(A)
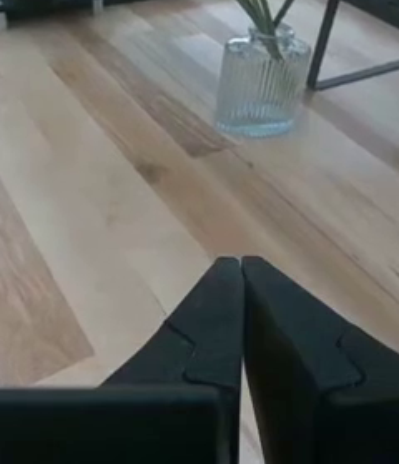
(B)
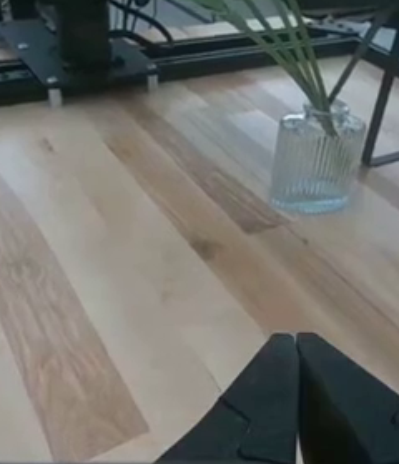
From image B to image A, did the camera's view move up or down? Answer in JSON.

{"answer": "down"}

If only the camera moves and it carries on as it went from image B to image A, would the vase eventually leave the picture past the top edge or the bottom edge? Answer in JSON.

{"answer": "the top edge"}

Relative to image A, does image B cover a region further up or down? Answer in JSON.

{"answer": "up"}

